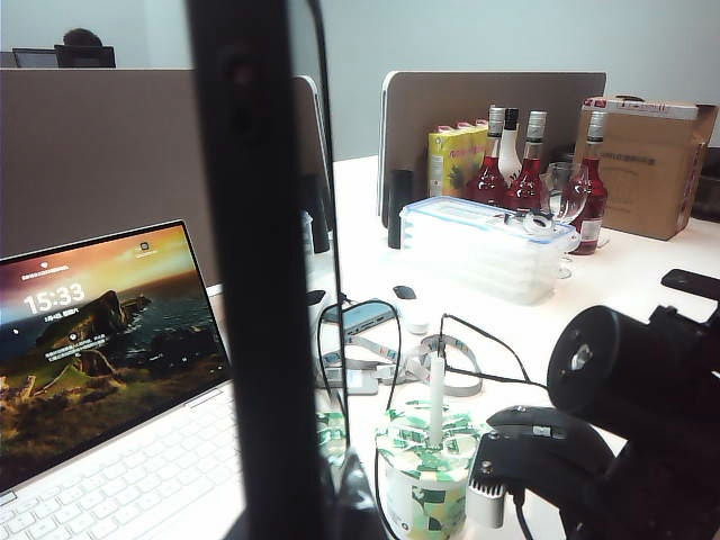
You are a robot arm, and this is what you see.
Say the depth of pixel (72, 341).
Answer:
about 492 millimetres
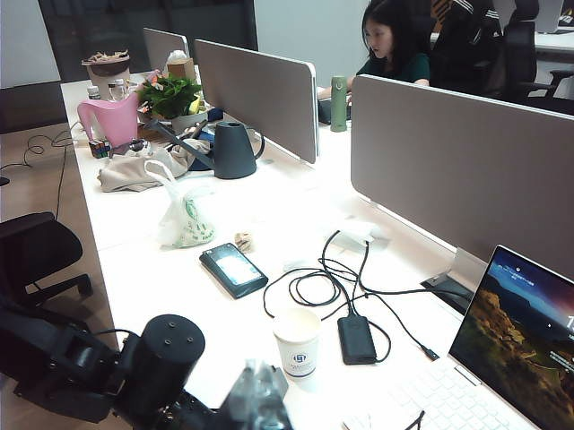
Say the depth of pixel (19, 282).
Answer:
about 1560 millimetres
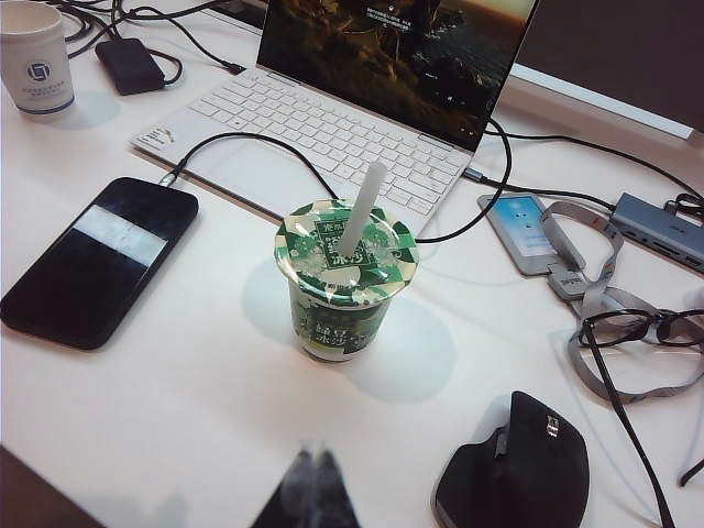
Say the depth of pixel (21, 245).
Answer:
about 398 millimetres
